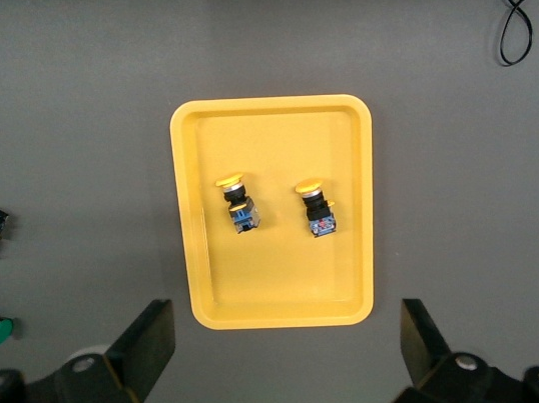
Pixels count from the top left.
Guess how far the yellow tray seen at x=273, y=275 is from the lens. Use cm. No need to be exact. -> The camera is 59 cm from the yellow tray seen at x=273, y=275.
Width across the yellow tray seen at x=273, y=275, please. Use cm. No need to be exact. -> Around 27 cm across.
